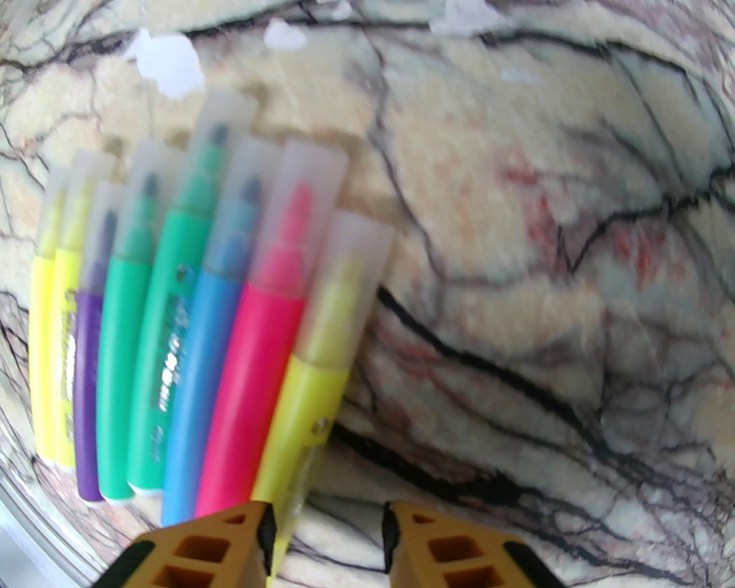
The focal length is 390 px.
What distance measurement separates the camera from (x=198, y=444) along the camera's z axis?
98 millimetres

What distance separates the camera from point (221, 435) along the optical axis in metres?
0.09

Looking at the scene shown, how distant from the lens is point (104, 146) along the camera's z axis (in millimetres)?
116

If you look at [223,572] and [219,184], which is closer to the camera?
[223,572]

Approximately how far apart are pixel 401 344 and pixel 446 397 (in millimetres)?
18

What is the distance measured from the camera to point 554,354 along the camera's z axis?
85 mm

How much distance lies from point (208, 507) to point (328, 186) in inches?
3.80

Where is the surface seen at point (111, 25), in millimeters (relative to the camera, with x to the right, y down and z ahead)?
(-98, -122, 114)

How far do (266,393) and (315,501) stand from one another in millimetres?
42

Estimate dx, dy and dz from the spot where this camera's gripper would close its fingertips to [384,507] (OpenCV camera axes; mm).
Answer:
(13, 12, 10)

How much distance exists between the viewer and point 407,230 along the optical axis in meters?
0.09

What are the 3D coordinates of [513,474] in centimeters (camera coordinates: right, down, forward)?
(5.1, 4.9, 9.0)

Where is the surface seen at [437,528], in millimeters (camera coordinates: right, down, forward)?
(23, 50, 70)

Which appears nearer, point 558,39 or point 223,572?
point 223,572

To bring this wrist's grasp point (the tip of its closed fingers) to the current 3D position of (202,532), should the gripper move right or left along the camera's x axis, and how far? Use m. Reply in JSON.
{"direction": "left", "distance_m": 0.029}

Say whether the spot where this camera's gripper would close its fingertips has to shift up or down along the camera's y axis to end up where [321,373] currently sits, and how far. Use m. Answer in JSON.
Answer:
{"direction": "up", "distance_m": 0.031}

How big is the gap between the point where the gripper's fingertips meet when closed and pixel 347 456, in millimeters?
13

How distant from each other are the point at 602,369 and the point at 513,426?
1.15 inches

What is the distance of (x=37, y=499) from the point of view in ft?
0.53

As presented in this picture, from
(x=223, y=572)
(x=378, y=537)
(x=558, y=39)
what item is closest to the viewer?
(x=223, y=572)

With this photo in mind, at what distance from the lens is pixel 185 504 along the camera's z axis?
0.334 feet

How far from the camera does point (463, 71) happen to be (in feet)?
0.28

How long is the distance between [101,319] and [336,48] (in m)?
0.11

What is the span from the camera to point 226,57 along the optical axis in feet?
0.33

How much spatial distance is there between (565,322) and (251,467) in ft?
0.29

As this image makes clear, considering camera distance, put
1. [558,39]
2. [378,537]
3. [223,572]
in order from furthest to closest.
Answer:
[378,537]
[558,39]
[223,572]

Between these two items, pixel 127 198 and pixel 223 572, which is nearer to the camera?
pixel 223 572
